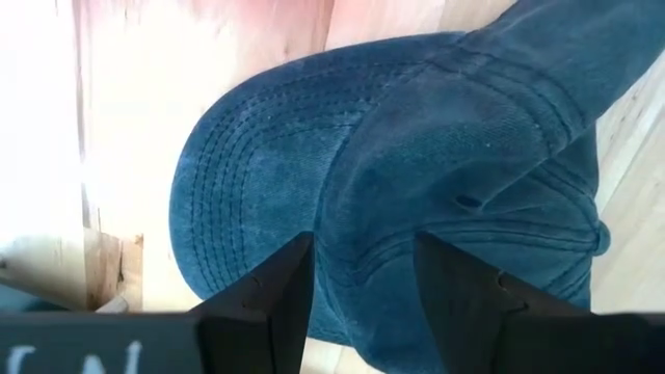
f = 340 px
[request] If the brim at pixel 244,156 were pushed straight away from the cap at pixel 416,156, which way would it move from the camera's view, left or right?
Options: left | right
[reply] left
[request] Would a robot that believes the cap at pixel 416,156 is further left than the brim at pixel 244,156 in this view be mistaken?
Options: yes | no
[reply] yes
